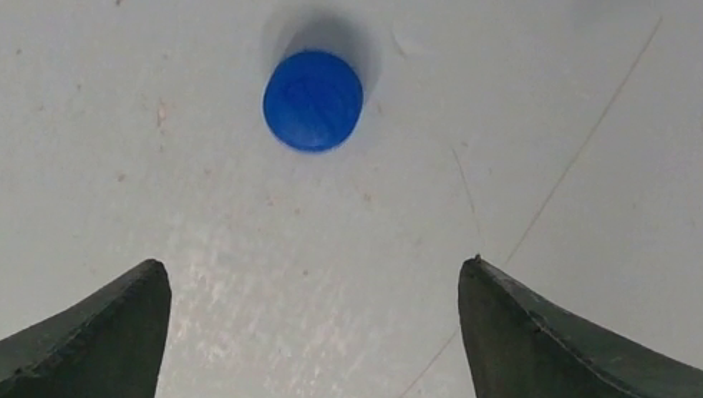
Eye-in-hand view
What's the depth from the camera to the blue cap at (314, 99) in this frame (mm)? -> 188 millimetres
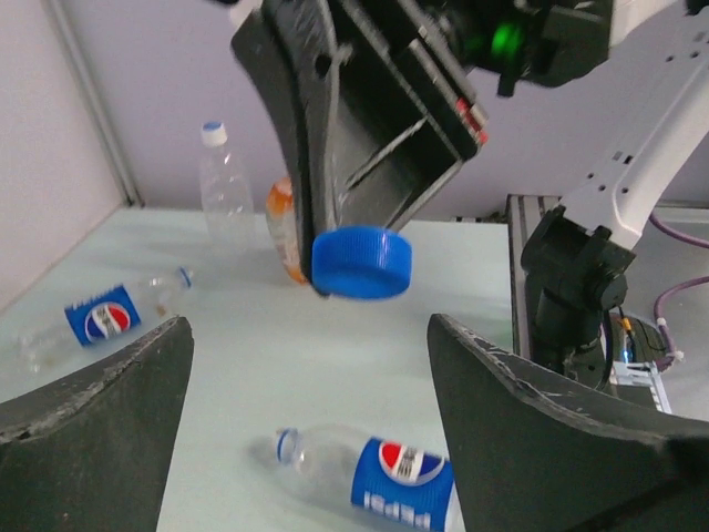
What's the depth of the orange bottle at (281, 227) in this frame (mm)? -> 597 millimetres
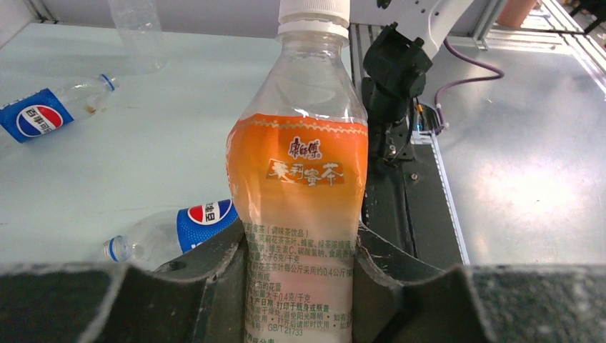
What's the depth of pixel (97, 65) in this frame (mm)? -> 595 millimetres
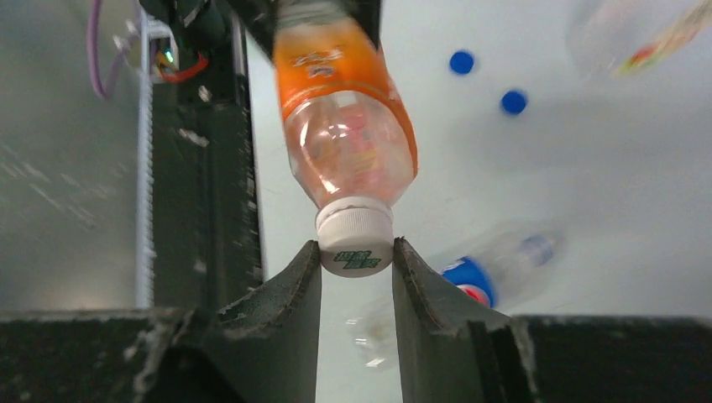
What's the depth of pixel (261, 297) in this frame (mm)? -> 83 millimetres
